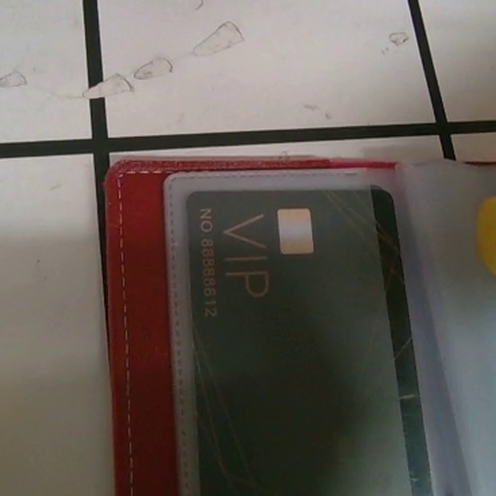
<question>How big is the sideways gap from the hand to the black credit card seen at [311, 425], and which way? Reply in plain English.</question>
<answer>Something like 1.6 cm right.</answer>
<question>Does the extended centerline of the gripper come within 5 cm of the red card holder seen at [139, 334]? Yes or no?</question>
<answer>yes</answer>
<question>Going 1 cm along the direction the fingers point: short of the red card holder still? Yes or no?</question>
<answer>yes</answer>
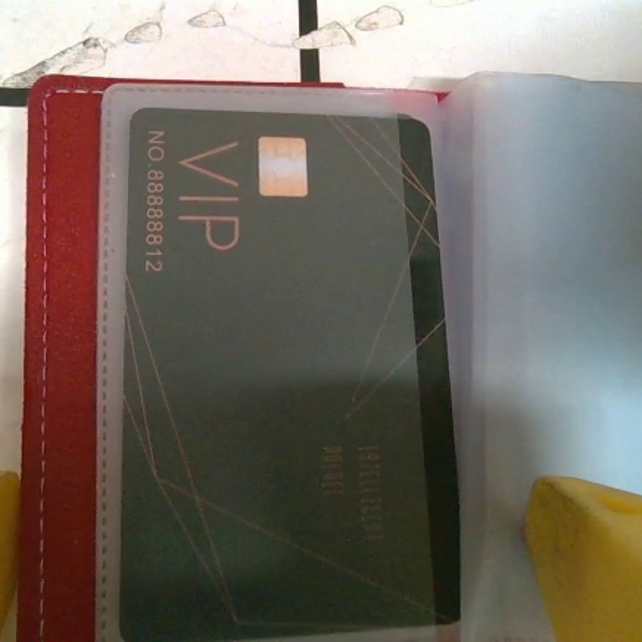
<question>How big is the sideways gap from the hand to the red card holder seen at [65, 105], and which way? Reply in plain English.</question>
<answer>Something like 3.7 cm left.</answer>
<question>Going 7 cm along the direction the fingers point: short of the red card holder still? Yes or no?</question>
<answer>no</answer>
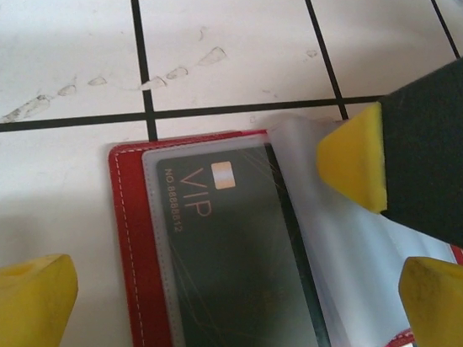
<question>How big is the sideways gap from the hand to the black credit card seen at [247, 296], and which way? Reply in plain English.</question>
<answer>Something like 0.4 cm right.</answer>
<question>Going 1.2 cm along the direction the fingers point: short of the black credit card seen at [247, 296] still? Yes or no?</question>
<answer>yes</answer>
